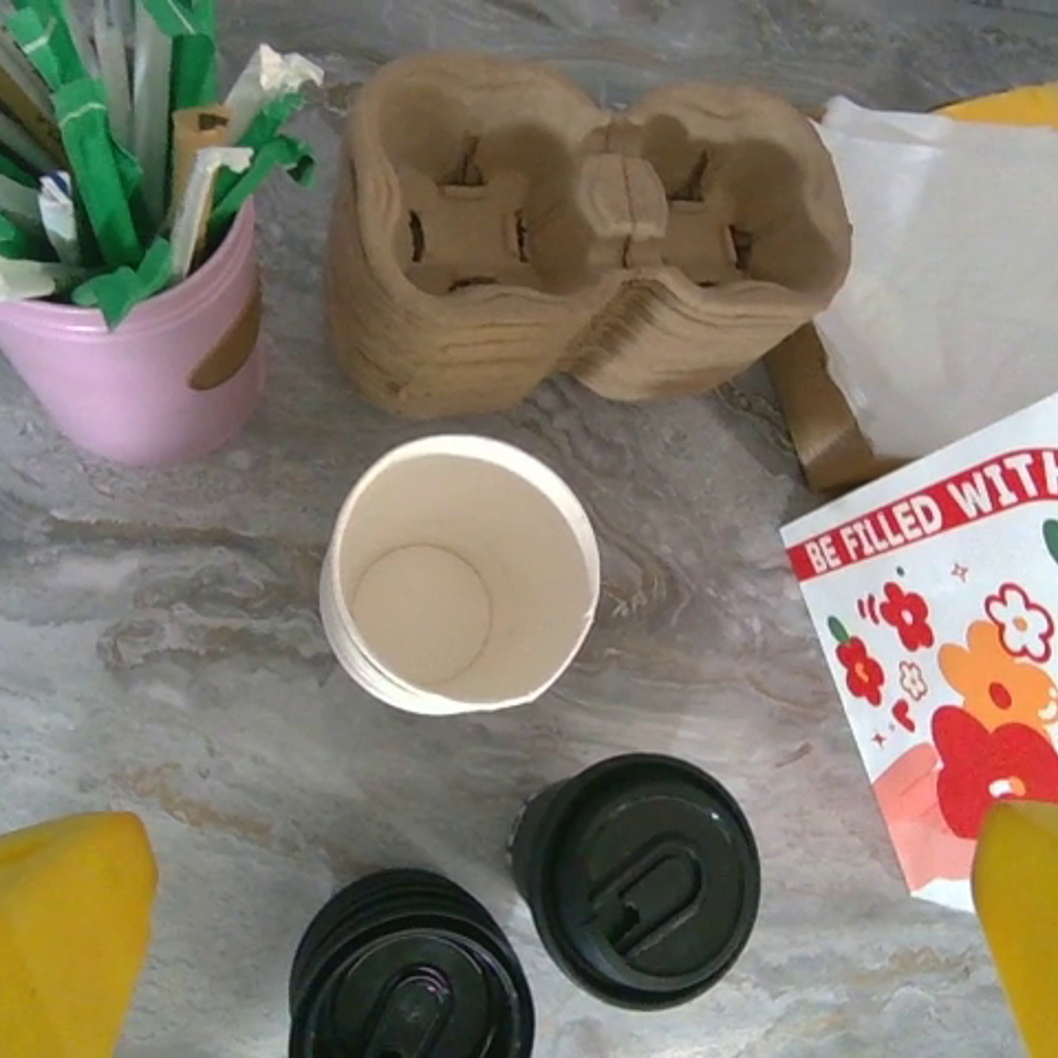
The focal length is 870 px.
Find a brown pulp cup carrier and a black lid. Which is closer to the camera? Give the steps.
Brown pulp cup carrier: at (527, 232), depth ≈ 36.6 cm
Black lid: at (651, 893), depth ≈ 30.3 cm
Depths: 30.3 < 36.6
Answer: black lid
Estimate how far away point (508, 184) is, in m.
0.37
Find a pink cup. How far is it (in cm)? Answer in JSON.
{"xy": [155, 391], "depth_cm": 33.1}
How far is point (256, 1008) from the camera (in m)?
0.37
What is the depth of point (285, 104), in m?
0.25
